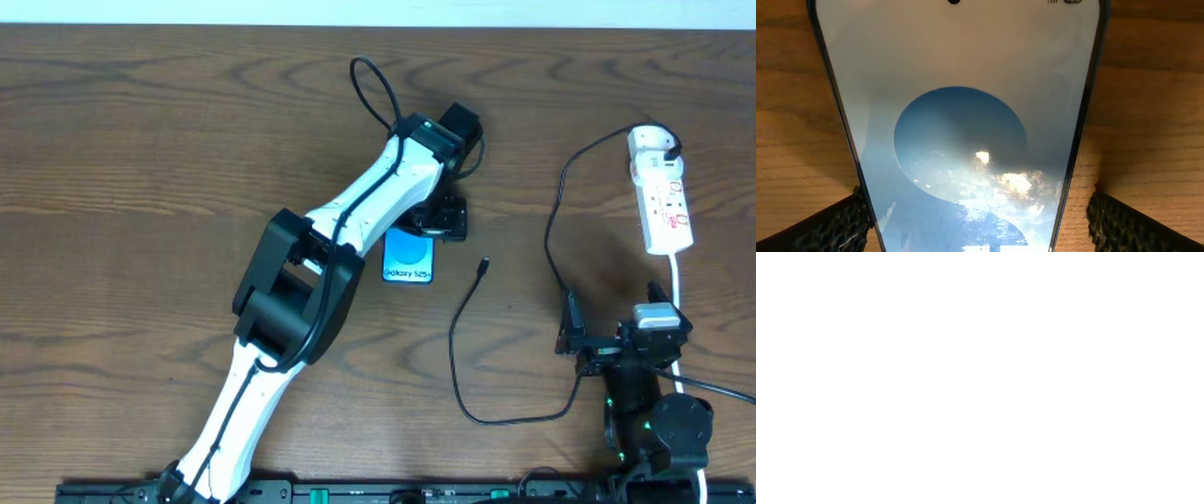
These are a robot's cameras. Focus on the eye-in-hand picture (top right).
Prompt: How far to the left or right of where the gripper is pointing is the phone located at [959, 105] in inches?
Response: left 0.2 inches

Prompt: wrist cam says up or down from the gripper's centerline for the phone located at [959, 105]?
Response: up

